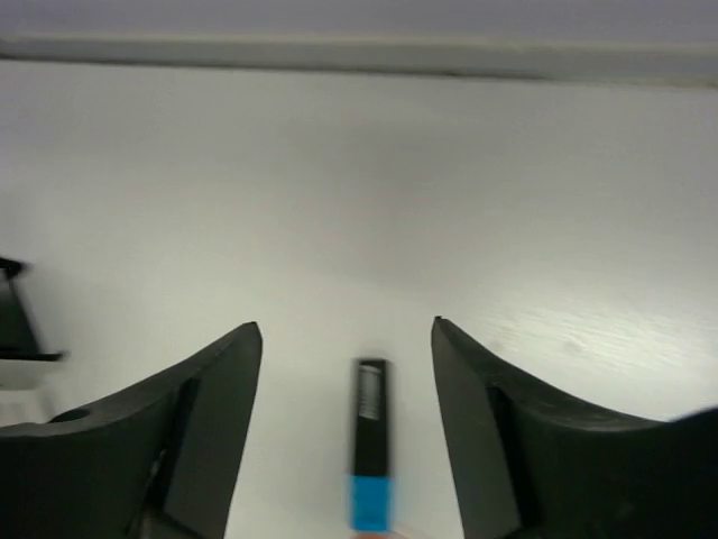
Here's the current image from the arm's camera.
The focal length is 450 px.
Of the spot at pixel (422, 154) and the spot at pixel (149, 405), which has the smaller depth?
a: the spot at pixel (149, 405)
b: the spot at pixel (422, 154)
a
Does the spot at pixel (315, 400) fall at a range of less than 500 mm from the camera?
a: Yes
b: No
a
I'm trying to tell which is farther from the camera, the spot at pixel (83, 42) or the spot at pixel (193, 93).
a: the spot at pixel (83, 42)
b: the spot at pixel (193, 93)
a
